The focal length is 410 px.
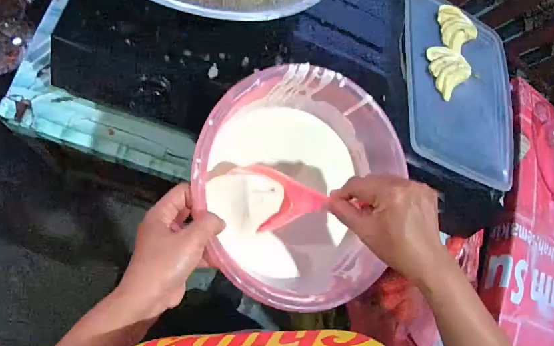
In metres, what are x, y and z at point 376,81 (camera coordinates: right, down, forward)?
(0.141, -0.125, 0.546)

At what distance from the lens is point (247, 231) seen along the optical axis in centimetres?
42.1

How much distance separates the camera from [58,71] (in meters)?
0.453

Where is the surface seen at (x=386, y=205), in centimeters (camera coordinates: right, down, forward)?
(9.4, 2.6, 34.1)

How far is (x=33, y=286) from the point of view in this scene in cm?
102.7

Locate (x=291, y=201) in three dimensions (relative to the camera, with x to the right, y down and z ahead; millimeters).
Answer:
(15, 29, 420)

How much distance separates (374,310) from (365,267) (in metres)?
0.377

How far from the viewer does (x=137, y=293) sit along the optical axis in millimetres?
299

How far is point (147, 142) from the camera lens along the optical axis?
52.7cm

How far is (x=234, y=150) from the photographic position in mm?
457

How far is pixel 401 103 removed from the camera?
556 mm

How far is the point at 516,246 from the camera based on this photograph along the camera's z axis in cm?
71.6

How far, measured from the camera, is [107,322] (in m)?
0.285

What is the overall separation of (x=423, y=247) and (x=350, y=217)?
7.3 cm
